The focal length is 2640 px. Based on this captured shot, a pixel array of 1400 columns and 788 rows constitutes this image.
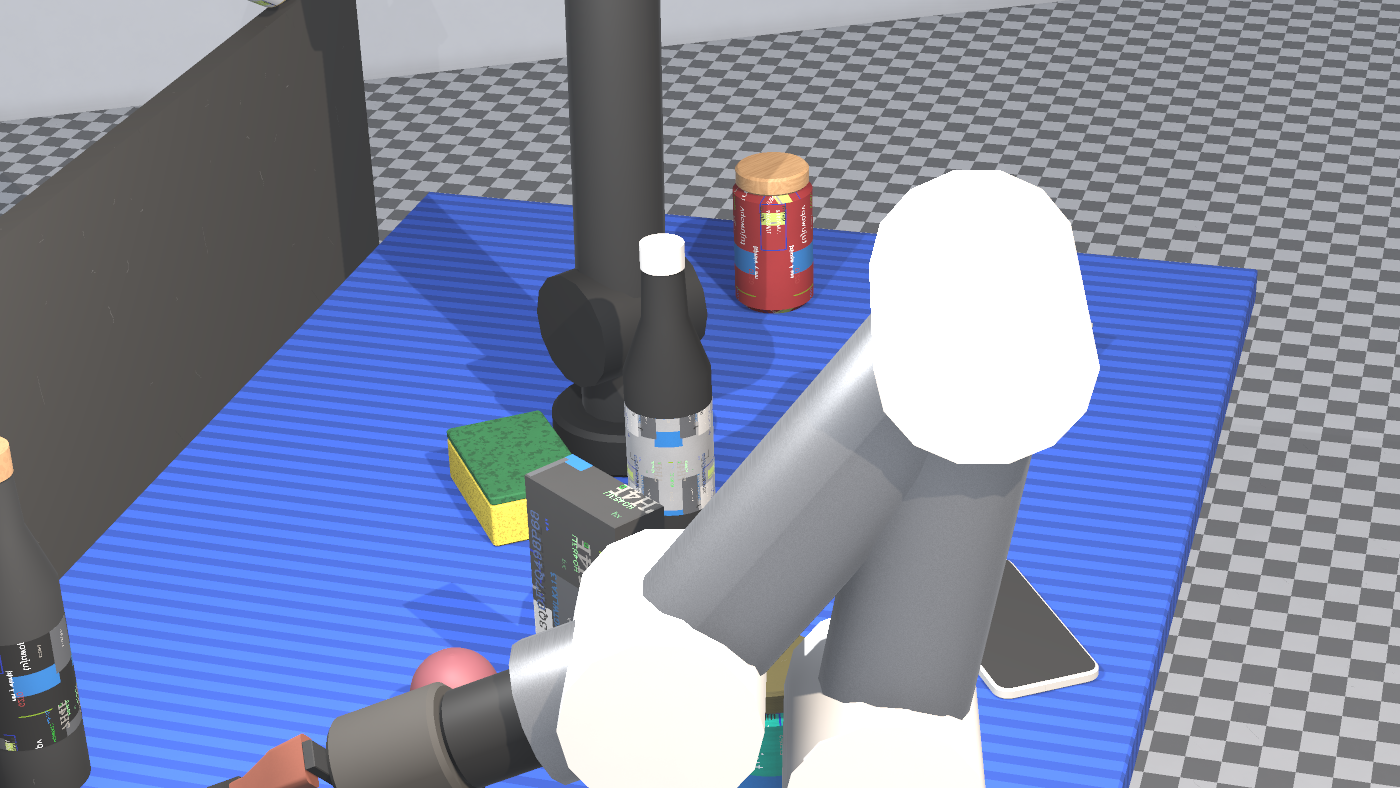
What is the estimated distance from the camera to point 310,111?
90.19 inches

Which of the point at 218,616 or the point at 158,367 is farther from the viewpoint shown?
the point at 158,367

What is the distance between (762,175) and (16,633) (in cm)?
79.2

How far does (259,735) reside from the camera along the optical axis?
1.66 meters

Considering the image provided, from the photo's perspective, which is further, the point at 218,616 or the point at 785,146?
the point at 785,146

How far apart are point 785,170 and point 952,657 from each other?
881 mm

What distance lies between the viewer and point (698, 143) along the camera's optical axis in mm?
4939

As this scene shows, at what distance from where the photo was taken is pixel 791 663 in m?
1.41

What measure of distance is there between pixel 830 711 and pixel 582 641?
129mm

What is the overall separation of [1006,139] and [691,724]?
3.71 metres

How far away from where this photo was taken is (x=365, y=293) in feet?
7.30

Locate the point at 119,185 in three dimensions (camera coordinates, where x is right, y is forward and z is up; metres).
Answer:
(-0.435, 1.979, 0.156)

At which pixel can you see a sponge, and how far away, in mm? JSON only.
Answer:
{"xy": [501, 469], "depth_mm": 1870}

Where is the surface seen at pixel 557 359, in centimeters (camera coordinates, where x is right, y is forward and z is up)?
(-10.4, 193.4, 2.5)

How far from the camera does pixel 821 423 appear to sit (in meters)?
1.26

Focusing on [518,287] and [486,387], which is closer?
[486,387]

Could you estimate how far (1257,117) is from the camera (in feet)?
16.29

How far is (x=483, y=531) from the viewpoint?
6.147 ft

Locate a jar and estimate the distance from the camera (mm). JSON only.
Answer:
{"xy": [773, 232], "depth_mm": 2128}
